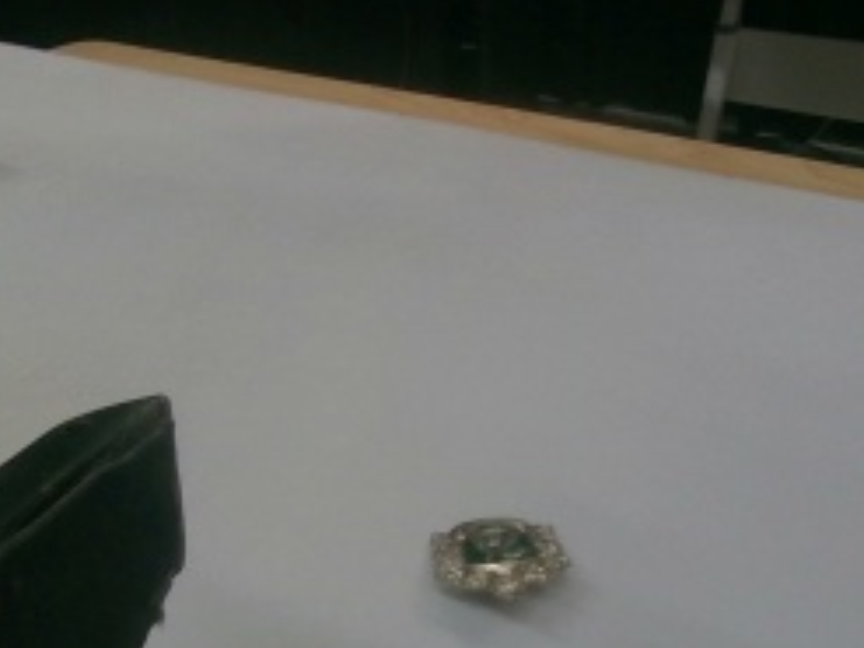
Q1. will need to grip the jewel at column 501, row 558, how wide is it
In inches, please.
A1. about 1.4 inches

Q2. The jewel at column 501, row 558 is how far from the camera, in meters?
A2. about 0.188 meters

